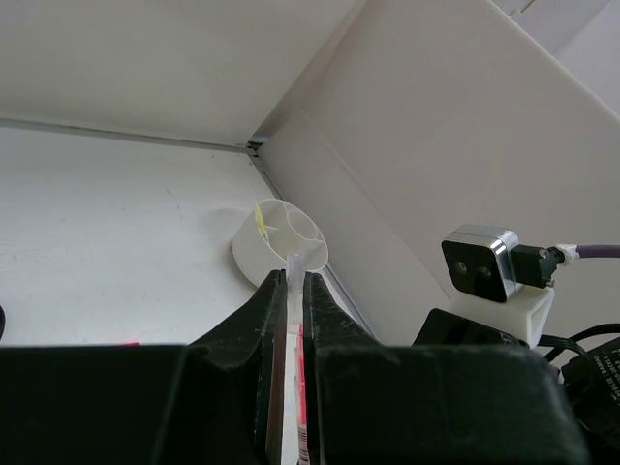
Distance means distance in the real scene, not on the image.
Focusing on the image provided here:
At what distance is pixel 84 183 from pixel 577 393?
596 millimetres

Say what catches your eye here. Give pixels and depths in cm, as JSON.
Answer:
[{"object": "pale yellow pencil", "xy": [261, 221], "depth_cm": 57.8}, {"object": "round white organizer", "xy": [283, 240], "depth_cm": 60.2}]

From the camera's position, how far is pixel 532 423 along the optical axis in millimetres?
30

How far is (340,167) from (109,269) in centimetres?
52.9

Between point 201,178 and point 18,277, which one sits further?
point 201,178

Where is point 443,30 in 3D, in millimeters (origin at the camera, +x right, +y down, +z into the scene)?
(238, -378, 684)

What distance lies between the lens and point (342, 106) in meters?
0.83

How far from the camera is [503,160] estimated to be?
2.142ft

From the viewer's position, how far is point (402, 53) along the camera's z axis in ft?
2.41

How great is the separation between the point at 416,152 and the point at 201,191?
1.368ft

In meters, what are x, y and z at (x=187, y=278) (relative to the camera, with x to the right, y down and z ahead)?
(-0.181, 0.059, 0.547)

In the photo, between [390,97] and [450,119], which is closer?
[450,119]

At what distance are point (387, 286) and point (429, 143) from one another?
0.984ft

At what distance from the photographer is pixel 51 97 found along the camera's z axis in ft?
1.77

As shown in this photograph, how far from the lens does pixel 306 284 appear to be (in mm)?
126

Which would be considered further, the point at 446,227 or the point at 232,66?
the point at 446,227

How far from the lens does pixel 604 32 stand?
102.1 centimetres

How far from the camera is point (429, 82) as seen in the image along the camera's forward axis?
27.97 inches
